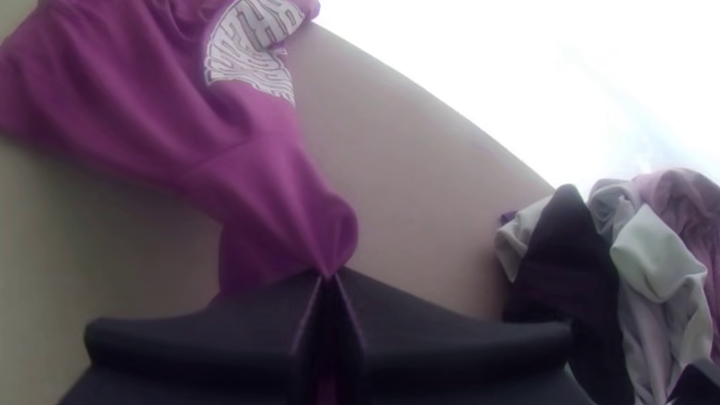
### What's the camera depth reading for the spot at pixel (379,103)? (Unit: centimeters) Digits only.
40.6

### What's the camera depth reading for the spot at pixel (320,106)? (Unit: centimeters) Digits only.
37.0

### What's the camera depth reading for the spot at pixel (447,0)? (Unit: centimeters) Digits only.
47.2

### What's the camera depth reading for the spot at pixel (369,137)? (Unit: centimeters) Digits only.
37.1

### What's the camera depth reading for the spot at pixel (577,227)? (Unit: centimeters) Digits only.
27.5

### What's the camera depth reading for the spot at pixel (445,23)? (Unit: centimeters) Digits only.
49.4

